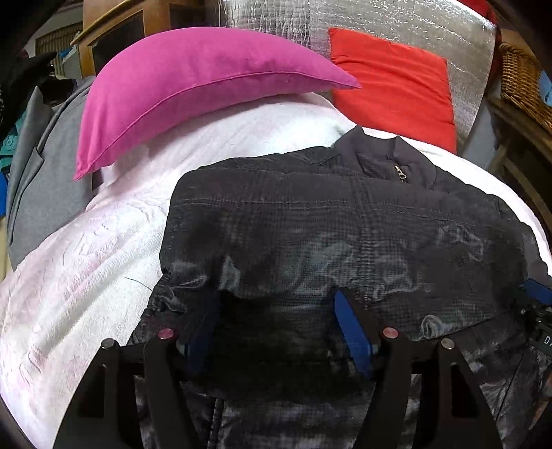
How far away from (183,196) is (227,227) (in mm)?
58

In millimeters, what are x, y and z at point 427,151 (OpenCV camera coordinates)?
(301, -169, 316)

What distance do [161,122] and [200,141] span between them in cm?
7.5

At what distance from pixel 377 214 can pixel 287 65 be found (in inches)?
8.05

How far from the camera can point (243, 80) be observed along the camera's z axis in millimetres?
191

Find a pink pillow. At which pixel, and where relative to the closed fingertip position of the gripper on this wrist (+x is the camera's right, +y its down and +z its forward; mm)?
[193,86], offset (-85, -190, 36)

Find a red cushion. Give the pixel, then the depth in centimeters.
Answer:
(390, 83), 37.9 centimeters

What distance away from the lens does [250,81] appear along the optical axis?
0.197 meters

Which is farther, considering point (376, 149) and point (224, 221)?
point (376, 149)

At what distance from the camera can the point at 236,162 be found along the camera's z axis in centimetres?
23.2

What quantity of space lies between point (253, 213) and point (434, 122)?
57.5 cm

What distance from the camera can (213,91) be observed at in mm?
186

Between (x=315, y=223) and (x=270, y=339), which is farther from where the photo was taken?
(x=315, y=223)

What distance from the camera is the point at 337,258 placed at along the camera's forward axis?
0.403 feet

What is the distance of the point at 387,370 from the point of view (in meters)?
0.051

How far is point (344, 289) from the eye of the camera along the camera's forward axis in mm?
106

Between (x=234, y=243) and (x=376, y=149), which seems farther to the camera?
(x=376, y=149)

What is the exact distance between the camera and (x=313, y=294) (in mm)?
117

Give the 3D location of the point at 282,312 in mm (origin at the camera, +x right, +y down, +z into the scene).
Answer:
(3, 42, 113)

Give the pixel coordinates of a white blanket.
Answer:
(86, 269)
